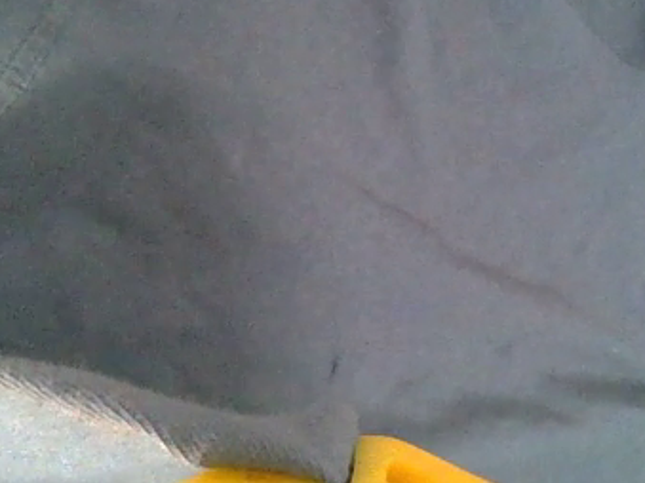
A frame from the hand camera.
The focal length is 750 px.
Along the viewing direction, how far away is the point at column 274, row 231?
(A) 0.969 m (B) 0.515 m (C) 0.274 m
C
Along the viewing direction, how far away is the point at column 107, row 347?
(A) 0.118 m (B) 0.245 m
B
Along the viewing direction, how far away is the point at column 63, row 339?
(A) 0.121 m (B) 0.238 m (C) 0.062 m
B
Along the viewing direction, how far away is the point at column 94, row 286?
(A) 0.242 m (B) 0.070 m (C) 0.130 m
A
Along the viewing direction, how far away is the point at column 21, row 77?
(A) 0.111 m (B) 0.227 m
B
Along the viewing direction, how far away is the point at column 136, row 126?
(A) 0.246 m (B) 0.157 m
A
